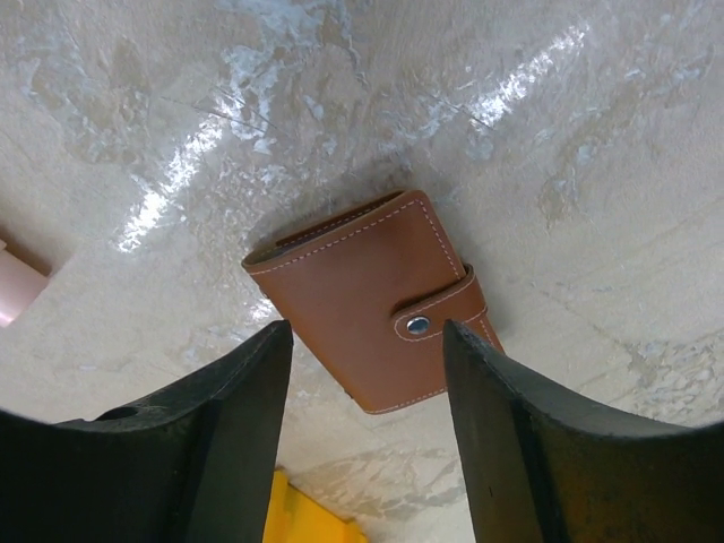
Input: What's the lateral misalignment of the yellow bin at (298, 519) relative to the jaws? Give it in inches. Number only. Use signs: + is right.
Output: -1.8
Input: How far from the camera would you say the card holder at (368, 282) is? Give it in inches. Number only.
Output: 6.9
Input: How far from the camera would you say the yellow bin is? Give it in inches. Number only.
Output: 11.5
